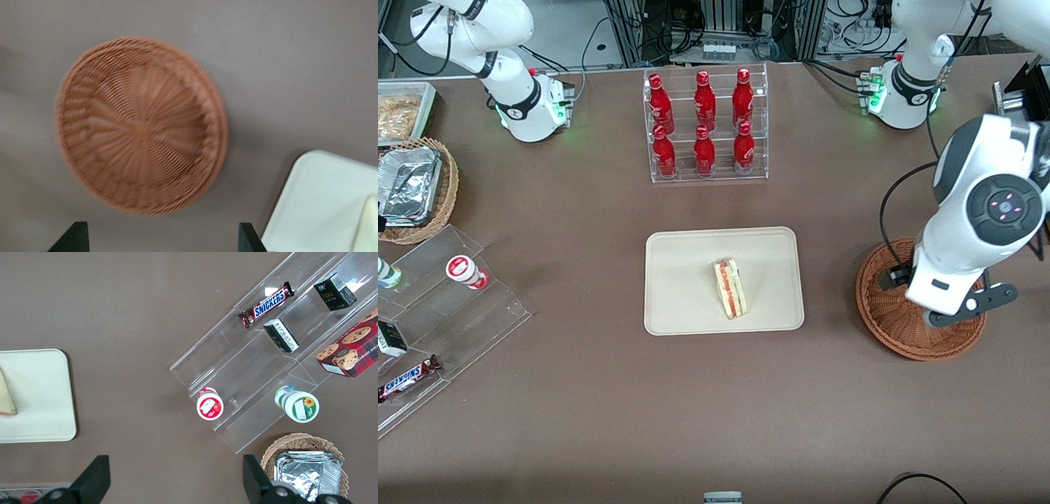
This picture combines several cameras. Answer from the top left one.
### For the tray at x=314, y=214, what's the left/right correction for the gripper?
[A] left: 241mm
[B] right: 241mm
[B]

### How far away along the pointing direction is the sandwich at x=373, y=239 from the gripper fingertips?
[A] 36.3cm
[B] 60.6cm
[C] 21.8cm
[C]

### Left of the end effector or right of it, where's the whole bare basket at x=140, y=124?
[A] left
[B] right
[A]

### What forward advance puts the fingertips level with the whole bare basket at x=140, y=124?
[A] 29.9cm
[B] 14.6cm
[A]

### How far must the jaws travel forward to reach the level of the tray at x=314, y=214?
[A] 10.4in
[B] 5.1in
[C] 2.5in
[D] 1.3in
[A]

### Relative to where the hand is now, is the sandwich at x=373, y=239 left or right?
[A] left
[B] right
[B]

